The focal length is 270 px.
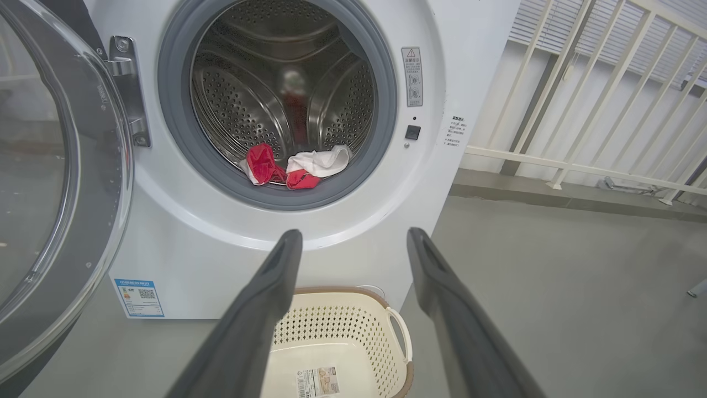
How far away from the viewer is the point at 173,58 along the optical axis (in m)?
0.328

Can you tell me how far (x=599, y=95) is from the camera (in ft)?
4.431

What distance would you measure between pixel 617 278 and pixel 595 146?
852 mm

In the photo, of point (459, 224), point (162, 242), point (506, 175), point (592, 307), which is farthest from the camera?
point (506, 175)

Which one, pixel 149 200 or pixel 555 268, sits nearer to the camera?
pixel 149 200

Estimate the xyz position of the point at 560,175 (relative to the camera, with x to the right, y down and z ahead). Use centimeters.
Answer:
(121.4, -11.0, 153.8)

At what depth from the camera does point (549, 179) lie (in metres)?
1.645

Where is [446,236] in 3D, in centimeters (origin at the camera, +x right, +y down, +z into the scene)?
(36.1, 16.4, 103.3)

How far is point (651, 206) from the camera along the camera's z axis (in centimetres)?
145.6

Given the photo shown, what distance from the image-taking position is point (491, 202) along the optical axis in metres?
1.373

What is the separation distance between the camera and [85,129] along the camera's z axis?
0.226 meters

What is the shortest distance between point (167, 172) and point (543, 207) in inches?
65.59

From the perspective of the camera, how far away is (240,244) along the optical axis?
1.539 ft

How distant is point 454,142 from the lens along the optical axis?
0.432 meters

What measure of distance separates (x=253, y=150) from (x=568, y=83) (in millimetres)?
1586

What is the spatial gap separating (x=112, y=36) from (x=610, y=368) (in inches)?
45.83

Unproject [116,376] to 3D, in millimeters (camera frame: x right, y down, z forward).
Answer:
(-423, 326, 453)

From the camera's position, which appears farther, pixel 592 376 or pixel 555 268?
pixel 555 268

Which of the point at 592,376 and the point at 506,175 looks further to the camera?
the point at 506,175

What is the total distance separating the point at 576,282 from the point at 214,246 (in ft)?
3.746

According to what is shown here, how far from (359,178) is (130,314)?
537 mm

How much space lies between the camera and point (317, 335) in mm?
569

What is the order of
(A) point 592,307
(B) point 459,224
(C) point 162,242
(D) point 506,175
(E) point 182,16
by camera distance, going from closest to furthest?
(E) point 182,16, (C) point 162,242, (A) point 592,307, (B) point 459,224, (D) point 506,175
